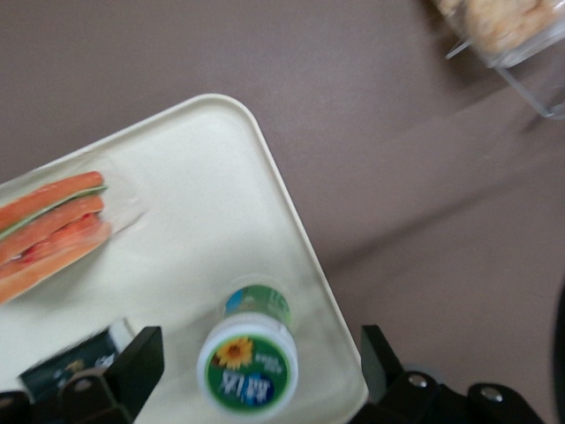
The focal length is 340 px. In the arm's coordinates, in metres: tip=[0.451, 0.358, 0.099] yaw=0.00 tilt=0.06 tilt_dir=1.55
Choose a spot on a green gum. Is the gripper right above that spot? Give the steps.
Green gum: at (248, 367)
Going straight down, the gripper lands at: (274, 273)
Gap right in the image ≈ -0.011 m
Gap up in the image ≈ -0.028 m
Image right, in the arm's axes = (cos(yaw), sin(yaw)) = (cos(0.00), sin(0.00)) = (1.000, 0.000)
Image up, in the arm's axes = (-sin(yaw), cos(yaw)) = (0.000, 1.000)
Move = gap right × image right + gap up × image up = -0.011 × (1.000, 0.000) + (-0.028) × (0.000, 1.000) = (-0.011, -0.028) m
Goal = tip + move = (0.451, 0.358) + (-0.011, -0.028) = (0.440, 0.330) m
Distance to move = √((-0.011)² + (-0.028)²) = 0.030 m
Lined up (within 0.02 m)? 0.030 ≥ 0.02, so no
